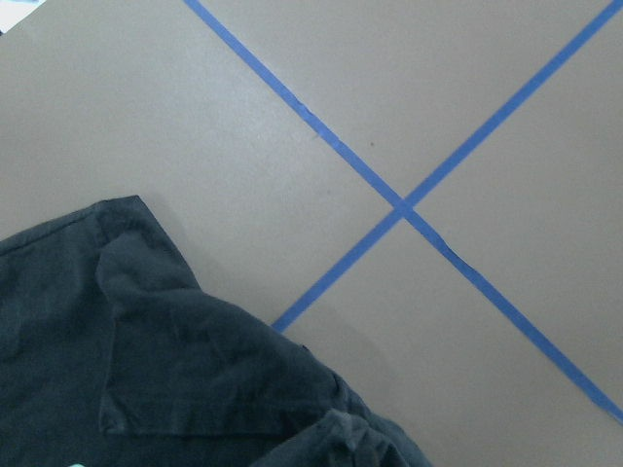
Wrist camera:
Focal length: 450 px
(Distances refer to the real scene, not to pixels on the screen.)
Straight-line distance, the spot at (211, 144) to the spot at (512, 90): 0.260 m.
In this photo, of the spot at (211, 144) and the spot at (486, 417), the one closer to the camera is the spot at (486, 417).
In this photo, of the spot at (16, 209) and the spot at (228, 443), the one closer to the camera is the spot at (228, 443).
